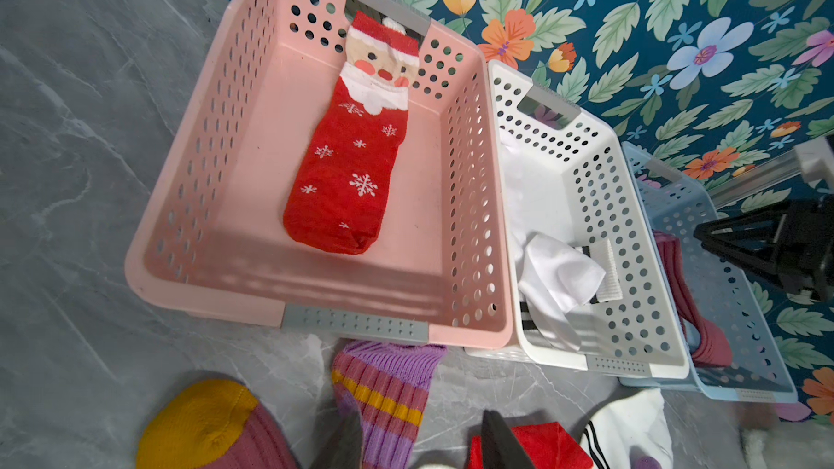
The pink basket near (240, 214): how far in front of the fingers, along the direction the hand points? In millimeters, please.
160 mm ahead.
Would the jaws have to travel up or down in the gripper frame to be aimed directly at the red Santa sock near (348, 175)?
In the tool frame, pointing straight at the red Santa sock near (348, 175) requires the gripper to move up.
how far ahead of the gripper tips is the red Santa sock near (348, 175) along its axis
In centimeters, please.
21.4 cm forward.
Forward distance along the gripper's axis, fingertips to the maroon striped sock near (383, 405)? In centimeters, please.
Something like 9.3 cm.
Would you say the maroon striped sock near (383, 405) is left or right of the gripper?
Left, as far as I can tell.
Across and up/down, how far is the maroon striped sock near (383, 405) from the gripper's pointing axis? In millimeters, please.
In the gripper frame, pointing the fingers straight at the maroon striped sock near (383, 405) calls for a shift of 33 mm to the left and 109 mm down.
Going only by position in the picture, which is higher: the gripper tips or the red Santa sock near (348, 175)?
The red Santa sock near (348, 175) is higher in the picture.
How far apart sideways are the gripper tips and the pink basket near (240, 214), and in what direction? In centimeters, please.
For the pink basket near (240, 214): 14.2 cm to the left.
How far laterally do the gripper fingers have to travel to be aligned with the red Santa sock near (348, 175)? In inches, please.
2.8 in to the left, roughly.
